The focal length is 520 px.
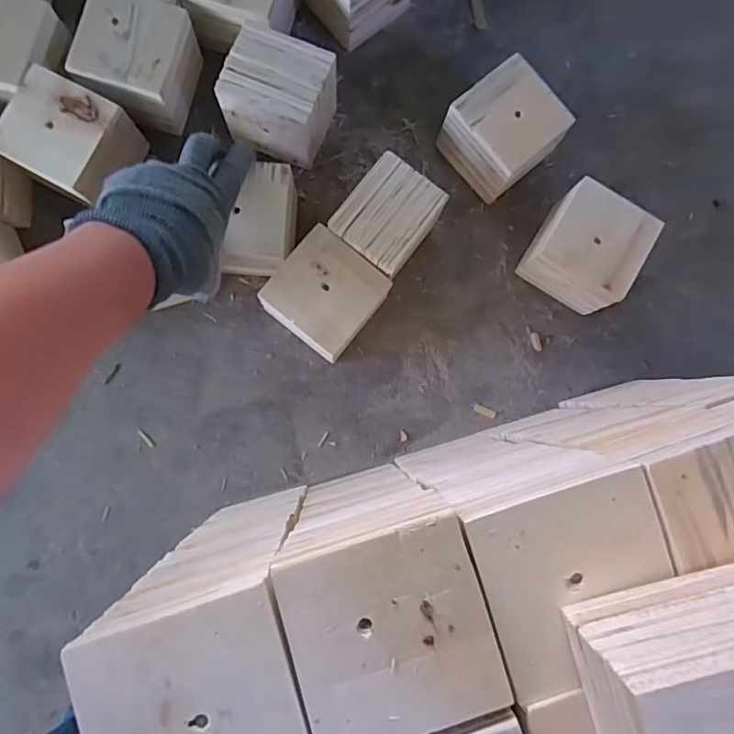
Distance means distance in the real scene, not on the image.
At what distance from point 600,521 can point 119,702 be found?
230 mm

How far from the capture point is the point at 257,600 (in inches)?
9.08

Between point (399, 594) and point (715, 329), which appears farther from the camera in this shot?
point (715, 329)

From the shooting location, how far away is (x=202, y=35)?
52.7 cm

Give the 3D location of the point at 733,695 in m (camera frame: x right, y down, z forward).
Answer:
(0.120, 0.108, 0.170)

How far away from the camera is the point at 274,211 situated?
19.15 inches

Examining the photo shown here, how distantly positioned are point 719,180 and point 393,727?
25.44 inches

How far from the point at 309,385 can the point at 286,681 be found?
33.5 cm

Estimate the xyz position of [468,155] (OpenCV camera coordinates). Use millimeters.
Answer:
(104, -216, 530)

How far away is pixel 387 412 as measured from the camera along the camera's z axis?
21.33 inches

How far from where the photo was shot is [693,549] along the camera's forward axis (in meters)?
0.247

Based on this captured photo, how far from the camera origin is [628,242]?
49.6 cm

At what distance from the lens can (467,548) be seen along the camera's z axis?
242 millimetres

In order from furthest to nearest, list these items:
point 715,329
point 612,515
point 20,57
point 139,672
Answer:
point 715,329 > point 20,57 > point 612,515 > point 139,672

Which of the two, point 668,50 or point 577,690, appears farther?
point 668,50

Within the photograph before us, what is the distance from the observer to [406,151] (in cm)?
57.7

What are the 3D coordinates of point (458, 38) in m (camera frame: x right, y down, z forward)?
(0.104, -0.373, 0.589)

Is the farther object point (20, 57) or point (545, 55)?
point (545, 55)

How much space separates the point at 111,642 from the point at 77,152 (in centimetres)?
42.7

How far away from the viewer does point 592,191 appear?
500mm

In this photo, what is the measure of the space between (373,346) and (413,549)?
0.328 m

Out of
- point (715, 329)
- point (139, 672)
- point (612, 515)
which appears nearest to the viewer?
point (139, 672)

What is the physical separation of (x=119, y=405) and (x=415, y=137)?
428mm
